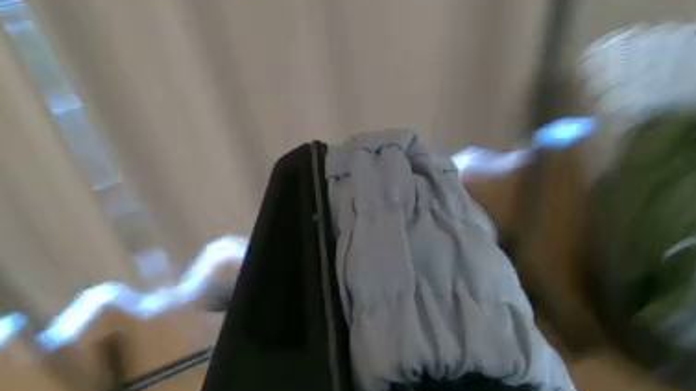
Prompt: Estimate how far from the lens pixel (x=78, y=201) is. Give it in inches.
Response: Around 37.8 in

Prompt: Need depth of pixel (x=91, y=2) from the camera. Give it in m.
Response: Around 0.765 m

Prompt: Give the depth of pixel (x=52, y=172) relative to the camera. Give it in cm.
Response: Around 91.0 cm

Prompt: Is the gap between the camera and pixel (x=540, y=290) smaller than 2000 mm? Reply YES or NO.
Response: YES

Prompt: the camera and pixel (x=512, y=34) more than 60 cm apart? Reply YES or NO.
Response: YES

